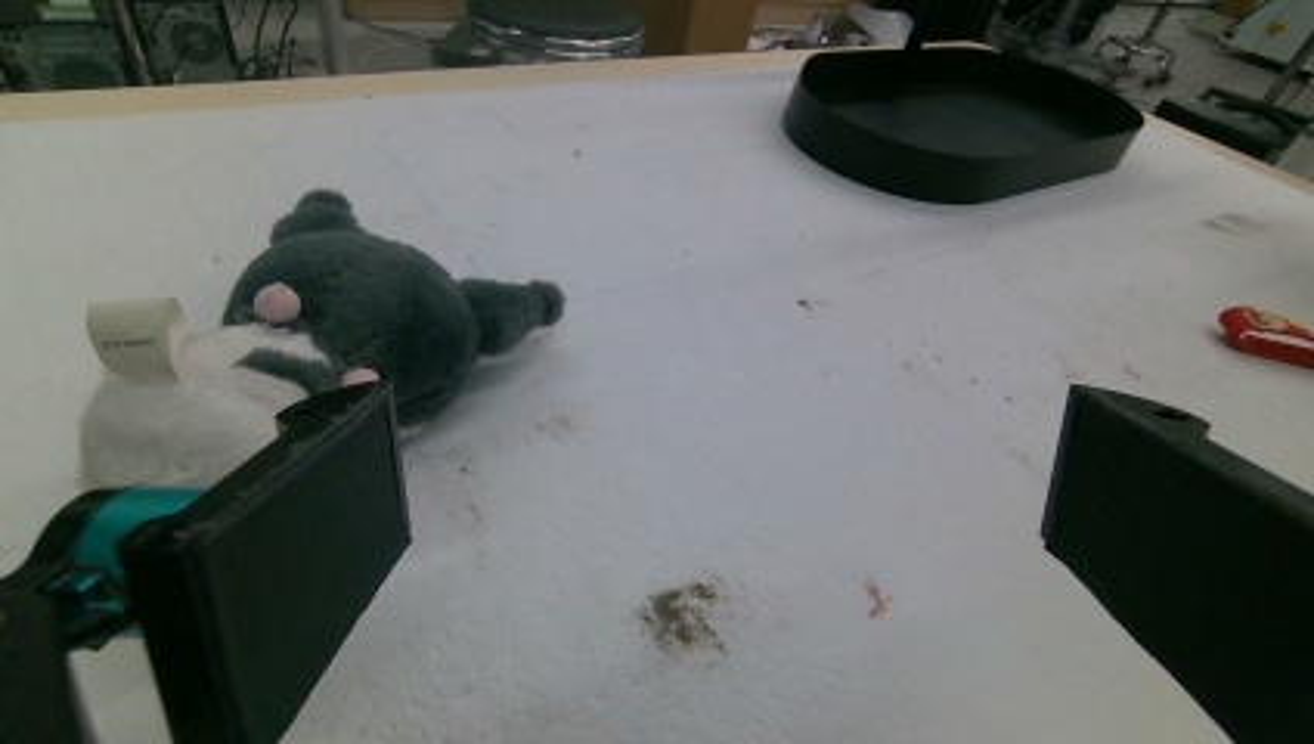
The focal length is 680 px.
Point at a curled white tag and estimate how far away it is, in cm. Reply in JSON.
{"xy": [137, 327], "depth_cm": 13.2}
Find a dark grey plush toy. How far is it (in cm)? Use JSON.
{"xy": [404, 323], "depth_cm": 17.7}
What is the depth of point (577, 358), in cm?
24.5
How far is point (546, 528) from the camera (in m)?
0.190
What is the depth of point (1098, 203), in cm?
43.3
